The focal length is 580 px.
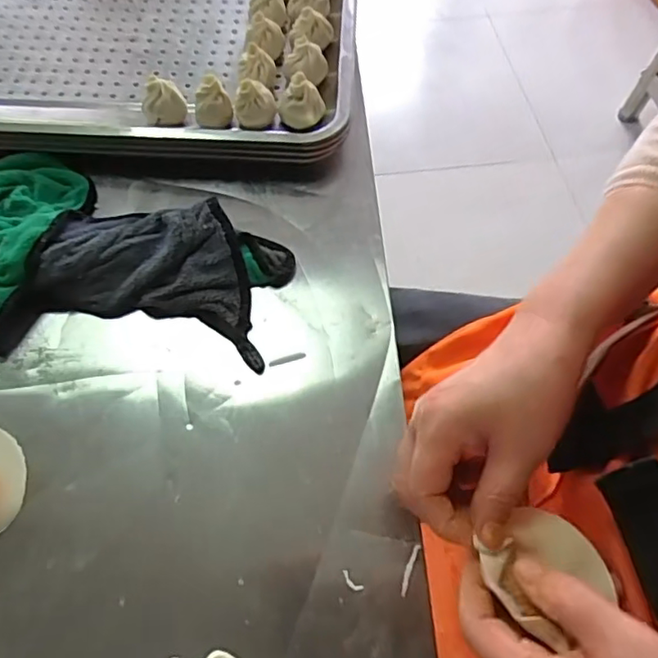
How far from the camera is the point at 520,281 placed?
152.8 cm

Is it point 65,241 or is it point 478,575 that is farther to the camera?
point 65,241

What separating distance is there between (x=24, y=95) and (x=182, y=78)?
0.516 ft

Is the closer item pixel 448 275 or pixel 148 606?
pixel 148 606

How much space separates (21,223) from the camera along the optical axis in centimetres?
42.7

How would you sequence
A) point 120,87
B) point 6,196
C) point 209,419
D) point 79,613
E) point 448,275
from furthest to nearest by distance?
point 448,275, point 120,87, point 6,196, point 209,419, point 79,613

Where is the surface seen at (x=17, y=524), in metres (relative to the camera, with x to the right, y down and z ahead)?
(-0.205, 0.128, 0.364)

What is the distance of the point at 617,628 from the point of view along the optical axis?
28.0 centimetres

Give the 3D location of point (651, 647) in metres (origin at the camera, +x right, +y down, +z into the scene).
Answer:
(0.135, 0.135, 0.274)

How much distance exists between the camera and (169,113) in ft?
1.605

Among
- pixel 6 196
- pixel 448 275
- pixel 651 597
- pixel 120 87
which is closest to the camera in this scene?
pixel 651 597

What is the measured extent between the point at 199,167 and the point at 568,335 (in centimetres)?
33.8

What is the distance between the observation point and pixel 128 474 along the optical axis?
38.1cm

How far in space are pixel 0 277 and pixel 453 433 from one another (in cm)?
34.0

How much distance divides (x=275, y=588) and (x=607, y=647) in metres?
0.173

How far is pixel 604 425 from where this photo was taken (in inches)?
14.23

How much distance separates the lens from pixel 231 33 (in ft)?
1.867

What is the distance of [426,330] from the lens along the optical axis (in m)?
0.504

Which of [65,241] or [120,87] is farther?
[120,87]

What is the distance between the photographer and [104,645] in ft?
1.102

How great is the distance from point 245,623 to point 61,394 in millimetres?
201

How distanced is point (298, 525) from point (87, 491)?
142 mm

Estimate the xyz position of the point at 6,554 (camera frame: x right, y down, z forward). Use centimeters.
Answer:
(-20.6, 14.3, 35.4)
